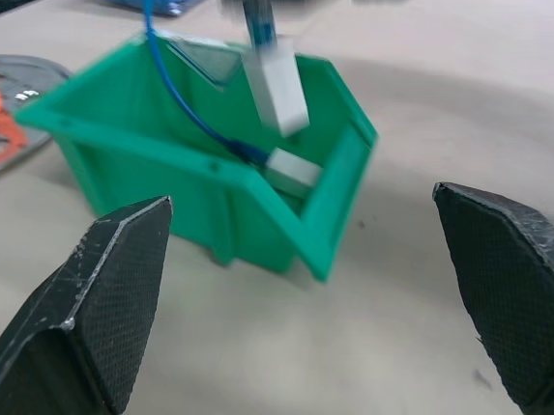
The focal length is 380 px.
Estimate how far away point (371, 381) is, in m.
0.170
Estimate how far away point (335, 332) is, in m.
0.188
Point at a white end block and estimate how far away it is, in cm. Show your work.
Position in the image: (271, 68)
Opposite edges: (265, 48), (292, 133)
Apparent size = √((292 − 265)² + (133 − 48)²) = 89 px
Actual size ≈ 4.3 cm
Depth = focal length × actual size ÷ apparent size = 380 × 4.3 ÷ 89 = 18.4 cm
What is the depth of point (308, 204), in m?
0.197
